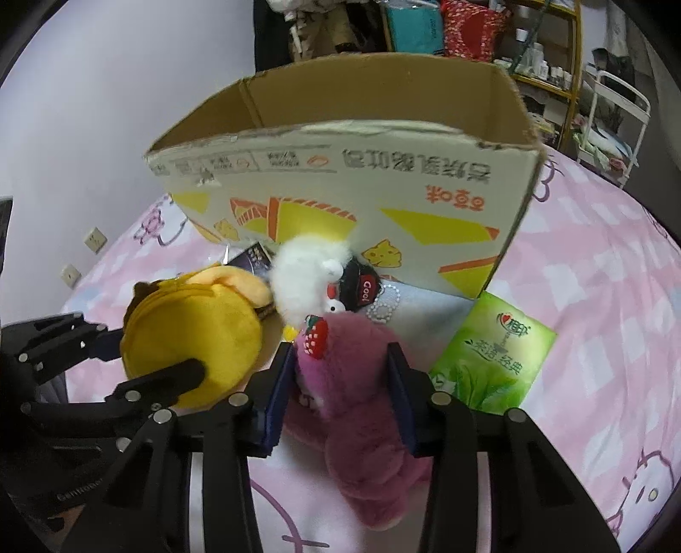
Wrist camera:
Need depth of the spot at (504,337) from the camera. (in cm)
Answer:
11.3
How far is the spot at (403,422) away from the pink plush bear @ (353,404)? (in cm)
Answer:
3.1
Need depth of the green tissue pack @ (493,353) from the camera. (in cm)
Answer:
11.0
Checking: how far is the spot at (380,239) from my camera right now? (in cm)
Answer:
13.5
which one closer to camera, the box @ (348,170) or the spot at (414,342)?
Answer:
box @ (348,170)
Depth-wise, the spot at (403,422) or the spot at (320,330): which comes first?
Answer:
spot at (403,422)
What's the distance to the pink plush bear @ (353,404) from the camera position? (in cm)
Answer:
10.5
